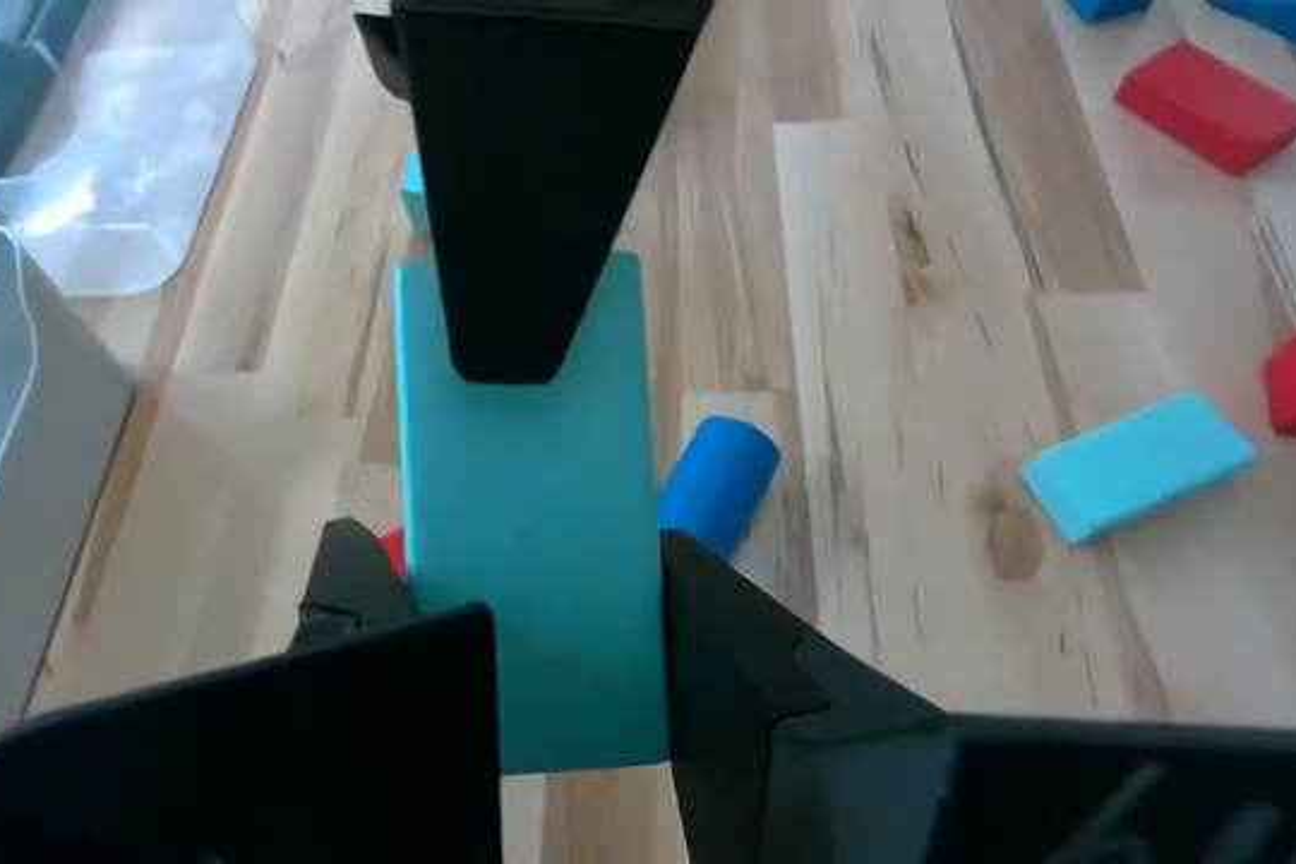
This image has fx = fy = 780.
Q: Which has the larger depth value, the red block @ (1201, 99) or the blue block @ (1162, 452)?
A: red block
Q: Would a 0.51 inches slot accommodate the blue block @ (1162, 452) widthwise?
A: No.
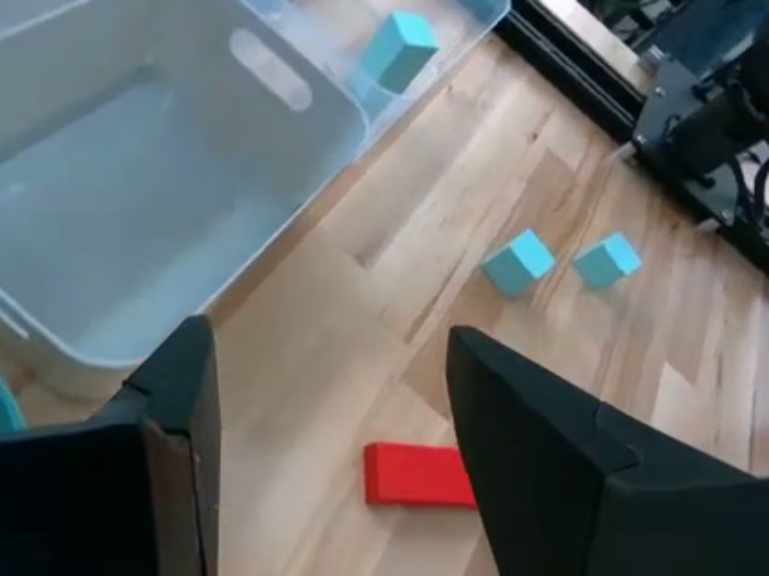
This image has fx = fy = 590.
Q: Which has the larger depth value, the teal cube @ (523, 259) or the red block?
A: teal cube
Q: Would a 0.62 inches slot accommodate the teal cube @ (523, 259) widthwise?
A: No.
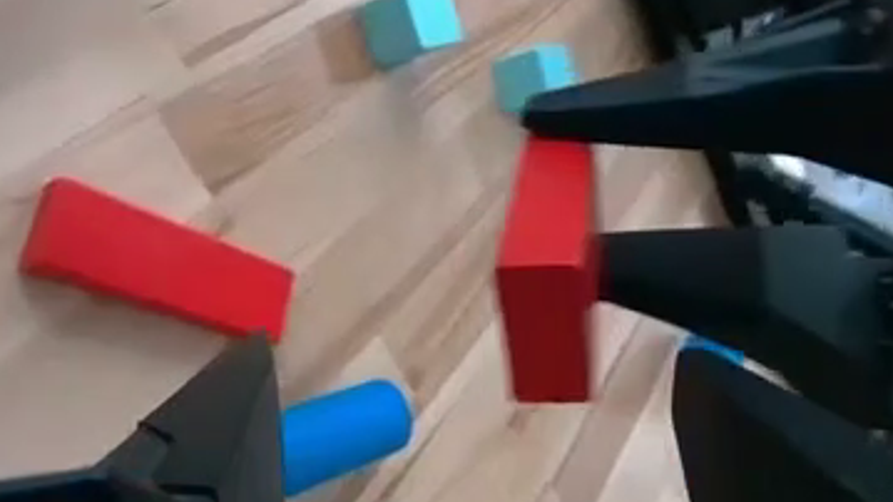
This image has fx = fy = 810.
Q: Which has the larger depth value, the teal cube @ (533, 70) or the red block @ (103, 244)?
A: teal cube
